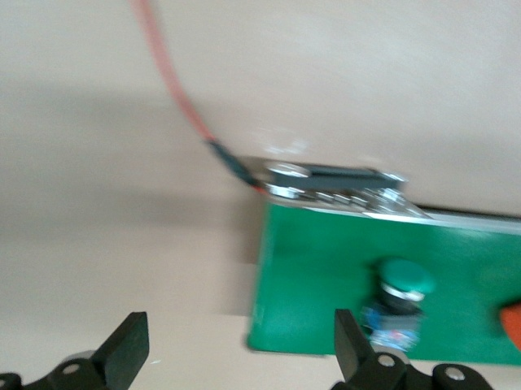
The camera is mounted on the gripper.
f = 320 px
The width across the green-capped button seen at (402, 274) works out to 2.7 cm.
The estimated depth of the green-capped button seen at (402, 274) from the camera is 26.7 cm.
